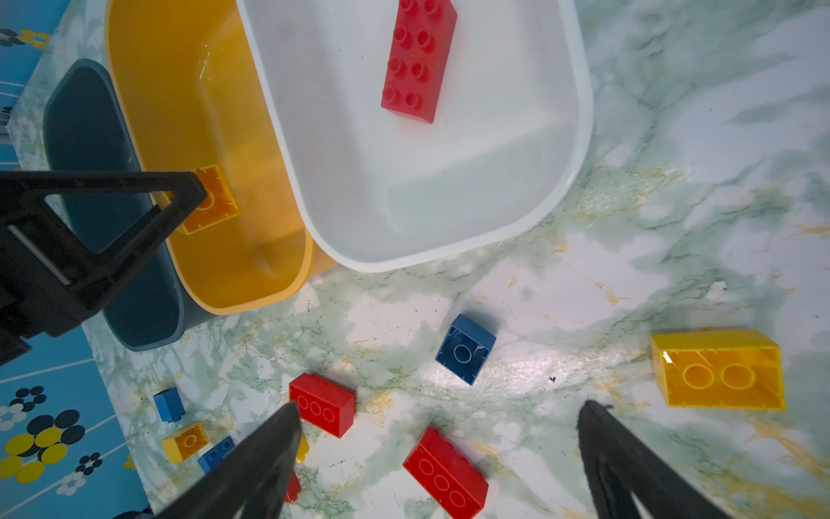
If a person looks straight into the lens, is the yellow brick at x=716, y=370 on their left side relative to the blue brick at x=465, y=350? yes
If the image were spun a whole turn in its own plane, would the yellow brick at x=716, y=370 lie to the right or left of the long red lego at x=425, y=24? right
